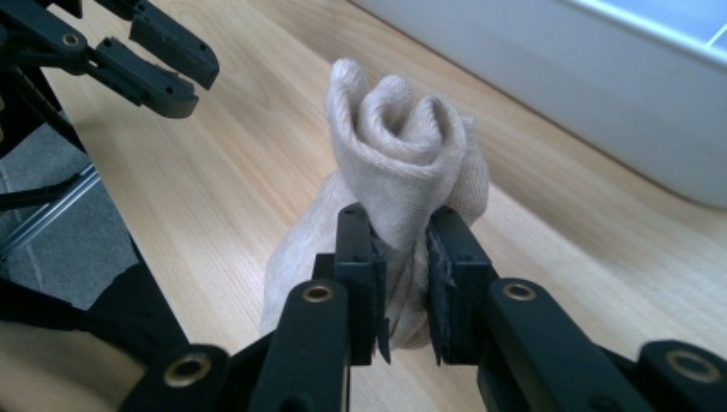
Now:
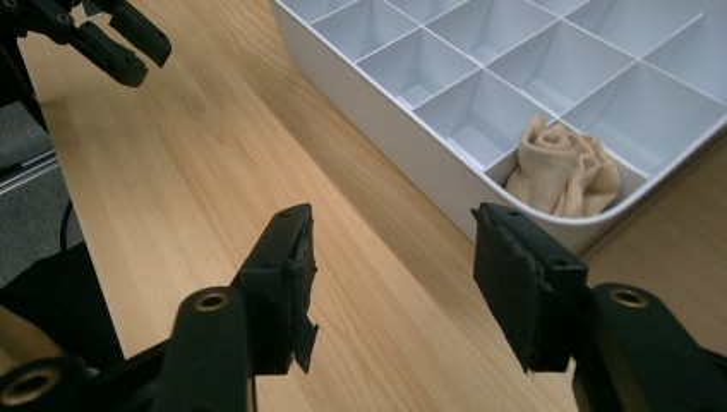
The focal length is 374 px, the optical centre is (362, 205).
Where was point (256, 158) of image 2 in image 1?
[313, 117]
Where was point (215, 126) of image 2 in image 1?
[254, 88]
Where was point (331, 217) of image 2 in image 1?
hidden
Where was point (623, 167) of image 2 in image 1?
out of view
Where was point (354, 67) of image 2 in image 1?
out of view
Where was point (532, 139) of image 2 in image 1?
moved
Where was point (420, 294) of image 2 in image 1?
[582, 262]
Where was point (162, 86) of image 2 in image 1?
hidden
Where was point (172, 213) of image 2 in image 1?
[229, 204]
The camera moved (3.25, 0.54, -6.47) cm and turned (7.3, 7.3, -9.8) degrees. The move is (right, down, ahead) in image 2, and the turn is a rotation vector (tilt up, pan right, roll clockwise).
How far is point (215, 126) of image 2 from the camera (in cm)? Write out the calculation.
Same point in image 1: (254, 88)
Lens distortion: small
Corrected for the turn = (254, 88) rotated by (-7.3, -7.3, 9.8) degrees = (223, 114)
Parallax in y = 114 − 126 = -12 px
Pixels from centre = 114 − 205 = -91 px
Depth = (focal length × move down − pixels from centre × move ahead) ÷ parallax = (374 × 0.54 − (-91) × (-6.47)) ÷ (-12) = (201.96 − 588.77) ÷ (-12) = -386.81 ÷ (-12) = 32.2 cm
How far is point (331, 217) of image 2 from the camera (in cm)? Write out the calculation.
Same point in image 1: hidden, so can't triangulate
Depth ≈ 26.9 cm
